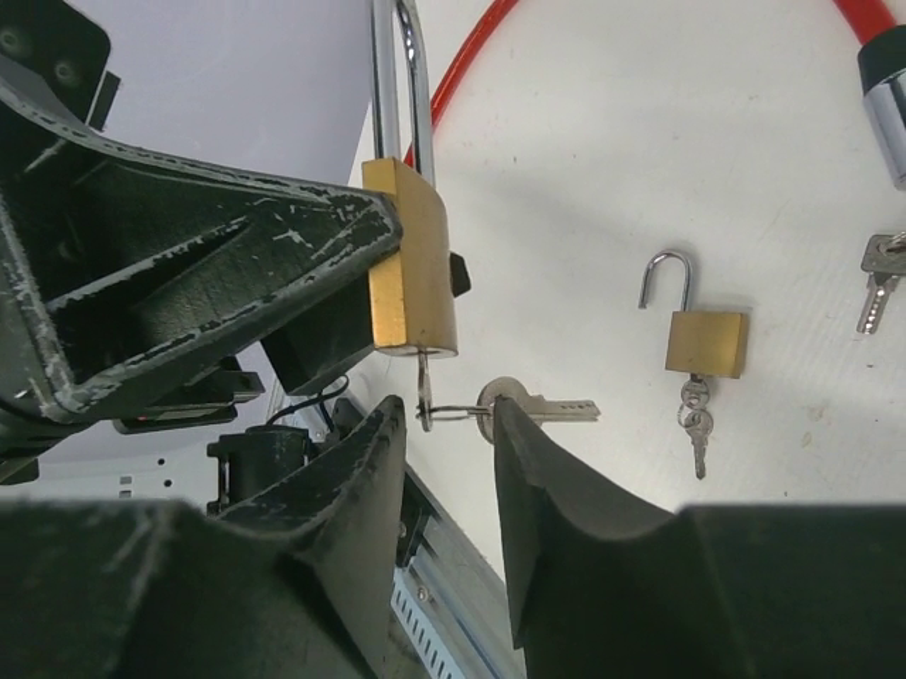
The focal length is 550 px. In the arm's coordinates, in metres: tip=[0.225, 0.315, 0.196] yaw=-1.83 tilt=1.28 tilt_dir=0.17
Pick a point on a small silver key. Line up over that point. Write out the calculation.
Small silver key: pixel (700, 423)
Going straight down, the gripper lands at: (763, 423)
Offset right in the picture ≈ -0.030 m
Offset up in the picture ≈ 0.001 m
Picture right, in the arm's axes = (cos(yaw), sin(yaw)) = (cos(-1.83), sin(-1.83)) = (-0.256, -0.967)
Picture up, in the arm's axes = (-sin(yaw), cos(yaw)) = (0.967, -0.256)
Move = offset right * picture right + offset up * picture up = -0.030 * (-0.256, -0.967) + 0.001 * (0.967, -0.256) = (0.009, 0.029) m
Goal = tip + move = (0.225, 0.315) + (0.009, 0.029) = (0.234, 0.344) m
Length of the move = sqrt(0.009^2 + 0.029^2) = 0.030 m
Lined up to begin with (within 0.02 m)? 0.030 >= 0.02, so no
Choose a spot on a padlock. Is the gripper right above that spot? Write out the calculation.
Padlock: pixel (705, 345)
Going straight down, the gripper lands at: (763, 423)
Offset right in the picture ≈ -0.017 m
Offset up in the picture ≈ 0.038 m
Picture right, in the arm's axes = (cos(yaw), sin(yaw)) = (cos(-1.83), sin(-1.83)) = (-0.256, -0.967)
Picture up, in the arm's axes = (-sin(yaw), cos(yaw)) = (0.967, -0.256)
Move = offset right * picture right + offset up * picture up = -0.017 * (-0.256, -0.967) + 0.038 * (0.967, -0.256) = (0.041, 0.007) m
Goal = tip + move = (0.225, 0.315) + (0.041, 0.007) = (0.266, 0.322) m
Length of the move = sqrt(0.041^2 + 0.007^2) = 0.042 m
Lined up (within 0.02 m)? 0.042 >= 0.02, so no
